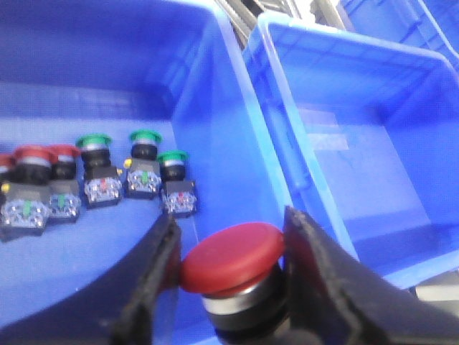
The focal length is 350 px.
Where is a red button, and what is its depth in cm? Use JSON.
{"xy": [234, 258], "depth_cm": 8.7}
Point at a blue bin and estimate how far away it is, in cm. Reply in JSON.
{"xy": [115, 67], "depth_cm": 41.8}
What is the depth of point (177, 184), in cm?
40.6
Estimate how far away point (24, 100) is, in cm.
39.5
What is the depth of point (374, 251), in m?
0.556
